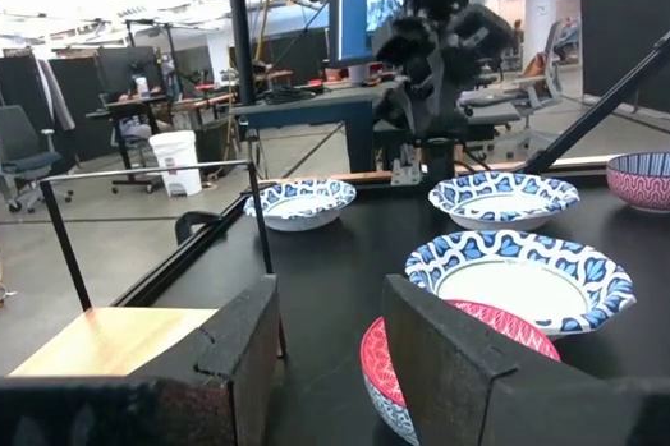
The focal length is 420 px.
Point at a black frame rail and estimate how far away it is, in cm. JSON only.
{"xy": [83, 300], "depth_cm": 41.5}
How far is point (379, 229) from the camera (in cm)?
62.0
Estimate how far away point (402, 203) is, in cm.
70.7
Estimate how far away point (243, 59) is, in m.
1.253
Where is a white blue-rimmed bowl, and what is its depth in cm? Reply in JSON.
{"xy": [541, 277], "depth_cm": 41.7}
